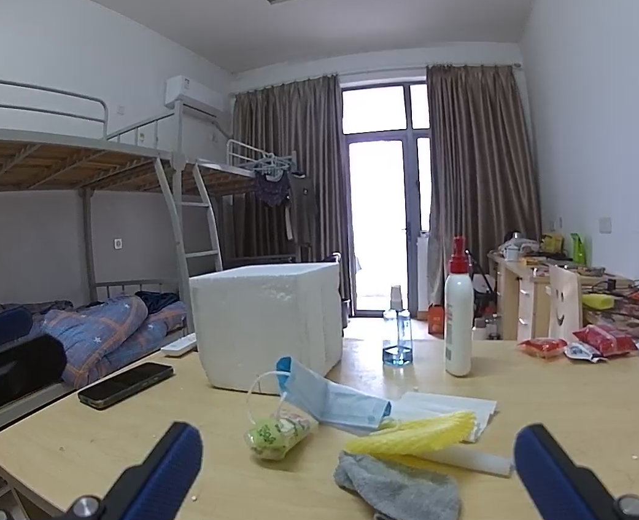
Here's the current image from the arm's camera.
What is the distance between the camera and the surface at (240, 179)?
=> 3.03 m
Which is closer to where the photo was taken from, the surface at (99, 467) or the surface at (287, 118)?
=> the surface at (99, 467)
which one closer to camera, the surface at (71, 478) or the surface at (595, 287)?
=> the surface at (71, 478)
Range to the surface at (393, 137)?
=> 3.81 m
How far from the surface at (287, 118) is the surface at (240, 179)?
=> 1.33 m
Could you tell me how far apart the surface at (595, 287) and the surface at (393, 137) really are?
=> 3.10 m
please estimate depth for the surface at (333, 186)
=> 3.87 m
